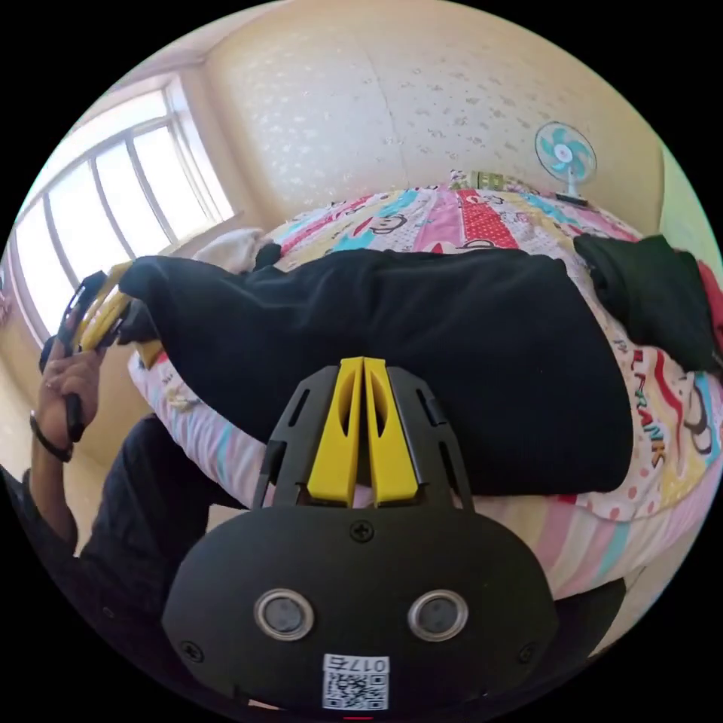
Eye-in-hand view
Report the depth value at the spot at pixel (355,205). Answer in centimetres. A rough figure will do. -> It's 110 cm away.
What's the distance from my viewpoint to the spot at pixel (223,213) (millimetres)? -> Approximately 1435 mm.
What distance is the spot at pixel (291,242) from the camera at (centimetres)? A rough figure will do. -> Depth: 81 cm.
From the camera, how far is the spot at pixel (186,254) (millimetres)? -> I'd say 1207 mm.
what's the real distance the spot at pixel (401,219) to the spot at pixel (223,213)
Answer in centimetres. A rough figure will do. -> About 196 cm, straight-line.
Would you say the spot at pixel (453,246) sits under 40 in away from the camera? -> Yes
